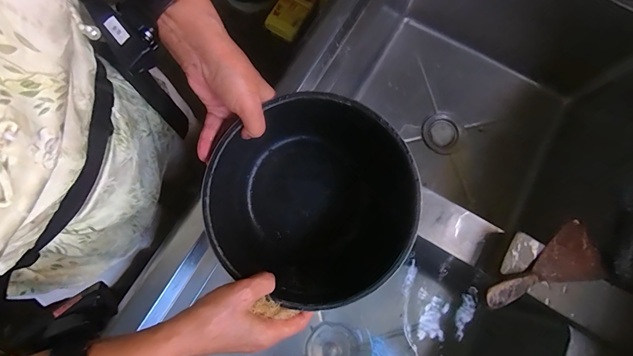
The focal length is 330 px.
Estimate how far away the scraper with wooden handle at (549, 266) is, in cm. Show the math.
Edge pixels: (485, 295), (601, 263)
Physical size ≈ 16.7 cm
Size in the image = √((601 - 485)² + (295 - 263)²) = 120 px
Distance from the camera = focal length · physical size / size in the image = 330 · 16.7 / 120 = 45.9 cm
